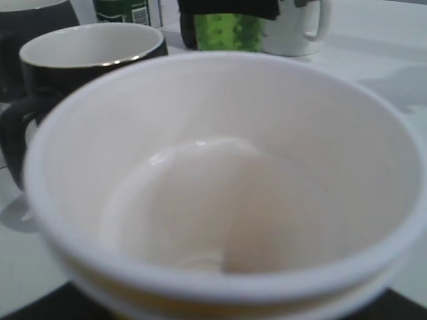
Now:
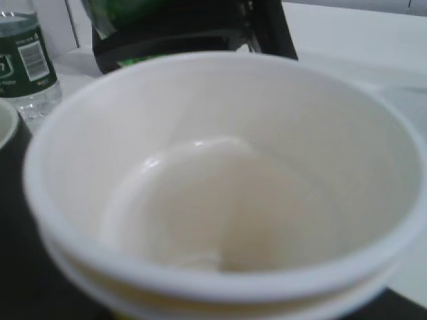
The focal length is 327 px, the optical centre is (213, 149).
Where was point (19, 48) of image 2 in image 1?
[132, 10]
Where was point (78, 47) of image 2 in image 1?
[161, 26]
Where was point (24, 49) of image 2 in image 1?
[136, 12]
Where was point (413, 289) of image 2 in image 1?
out of view
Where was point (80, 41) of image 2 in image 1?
[163, 20]
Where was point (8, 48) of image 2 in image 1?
[124, 9]
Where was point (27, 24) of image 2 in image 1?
out of view
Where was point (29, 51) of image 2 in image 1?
[139, 14]
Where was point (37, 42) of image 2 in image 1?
[145, 7]
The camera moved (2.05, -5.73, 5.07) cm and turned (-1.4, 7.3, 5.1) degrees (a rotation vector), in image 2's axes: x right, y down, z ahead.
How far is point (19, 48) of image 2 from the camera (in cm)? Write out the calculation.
Match in image 1: (132, 10)
Lens distortion: small
Without the rotation = (132, 10) rotated by (1.4, -7.3, -5.1) degrees = (72, 4)
Parallax in x = 72 - 19 = 53 px
Pixels from centre = 72 - 213 = -141 px
Depth = (focal length * move right - pixels from centre * move ahead) / parallax = (327 * 2.05 - (-141) * 5.07) / 53 = (670.35 - (-714.87)) / 53 = 1385.22 / 53 = 26.1 cm
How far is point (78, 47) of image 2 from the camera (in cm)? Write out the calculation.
Match in image 1: (161, 26)
Lens distortion: small
Without the rotation = (161, 26) rotated by (1.4, -7.3, -5.1) degrees = (105, 20)
Parallax in x = 105 - 78 = 27 px
Pixels from centre = 105 - 213 = -108 px
Depth = (focal length * move right - pixels from centre * move ahead) / parallax = (327 * 2.05 - (-108) * 5.07) / 27 = (670.35 - (-547.56)) / 27 = 1217.91 / 27 = 45.1 cm
